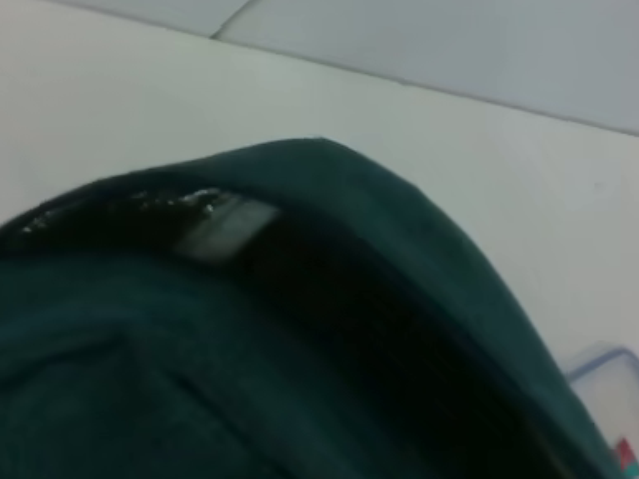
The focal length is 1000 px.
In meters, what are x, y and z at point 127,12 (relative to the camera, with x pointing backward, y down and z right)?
(-0.435, -0.100, -0.084)

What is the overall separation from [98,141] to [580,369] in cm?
31.6

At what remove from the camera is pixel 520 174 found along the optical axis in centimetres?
61.8

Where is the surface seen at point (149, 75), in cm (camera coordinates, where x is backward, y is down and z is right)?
(-43.4, -7.2, -7.4)

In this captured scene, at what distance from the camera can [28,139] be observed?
0.375 m

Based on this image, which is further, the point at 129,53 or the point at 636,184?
the point at 636,184

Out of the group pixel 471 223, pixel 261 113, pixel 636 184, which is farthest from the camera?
pixel 636 184

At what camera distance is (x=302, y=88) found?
507 mm

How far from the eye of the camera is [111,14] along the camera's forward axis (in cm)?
43.3

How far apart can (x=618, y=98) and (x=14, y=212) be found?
440 mm

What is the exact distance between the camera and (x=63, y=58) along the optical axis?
1.323 ft

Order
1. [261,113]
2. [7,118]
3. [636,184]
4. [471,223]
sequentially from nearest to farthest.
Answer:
[7,118] < [261,113] < [471,223] < [636,184]

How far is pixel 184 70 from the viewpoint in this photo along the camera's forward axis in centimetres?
45.2

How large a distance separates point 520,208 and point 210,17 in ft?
0.784

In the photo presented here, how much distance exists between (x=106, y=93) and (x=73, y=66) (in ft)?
0.057

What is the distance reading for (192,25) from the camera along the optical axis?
0.459 m

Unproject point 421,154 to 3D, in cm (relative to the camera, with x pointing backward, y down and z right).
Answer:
(-55.6, -4.7, 5.6)

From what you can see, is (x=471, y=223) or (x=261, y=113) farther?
(x=471, y=223)

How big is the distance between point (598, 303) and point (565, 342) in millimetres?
54

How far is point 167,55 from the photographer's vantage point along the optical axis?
1.468 ft

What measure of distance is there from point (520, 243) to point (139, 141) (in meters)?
0.261

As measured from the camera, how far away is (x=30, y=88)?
0.385 metres

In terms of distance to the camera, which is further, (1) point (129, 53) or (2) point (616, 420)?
(2) point (616, 420)
